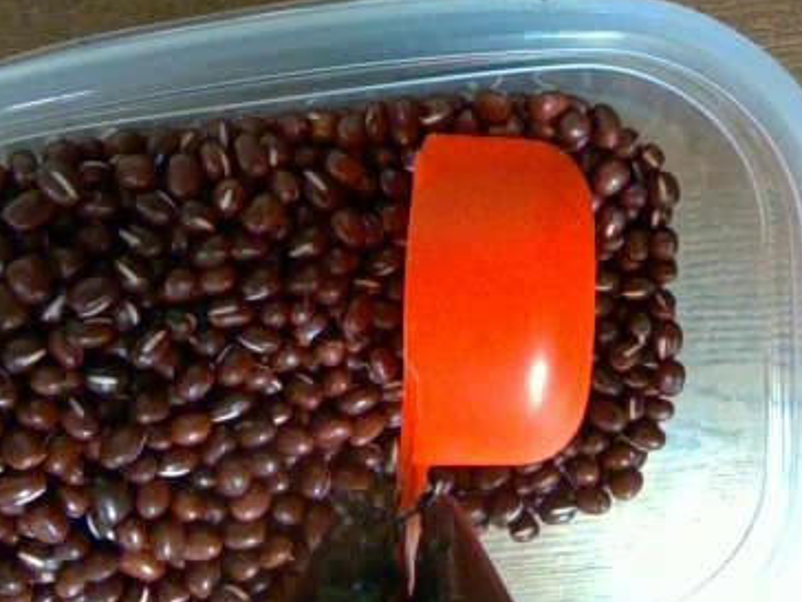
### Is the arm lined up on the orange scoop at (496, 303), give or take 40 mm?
yes

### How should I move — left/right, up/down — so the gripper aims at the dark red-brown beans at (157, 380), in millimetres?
43 to the left and 3 up

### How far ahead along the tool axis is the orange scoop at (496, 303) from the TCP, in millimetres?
25

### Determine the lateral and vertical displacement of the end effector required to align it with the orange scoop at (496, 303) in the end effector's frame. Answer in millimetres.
13 to the right and 21 up

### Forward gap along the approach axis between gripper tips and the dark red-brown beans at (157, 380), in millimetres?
31

